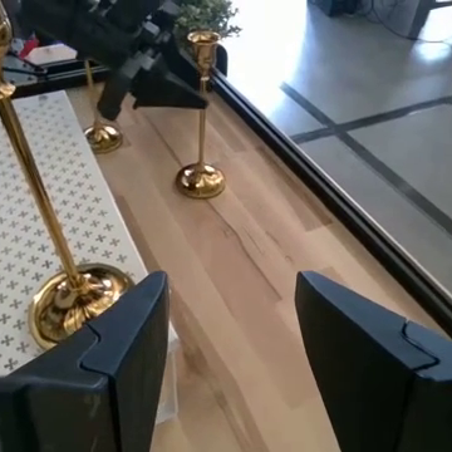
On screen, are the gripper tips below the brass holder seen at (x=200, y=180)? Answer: Yes.
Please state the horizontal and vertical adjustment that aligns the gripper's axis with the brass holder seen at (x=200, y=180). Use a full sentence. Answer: To line the gripper up with the brass holder seen at (x=200, y=180) in its own frame, it should move 1.5 cm left and 7.5 cm down.
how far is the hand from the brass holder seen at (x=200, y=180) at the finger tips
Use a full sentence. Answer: The brass holder seen at (x=200, y=180) sits 43.0 cm from the gripper's fingertips.
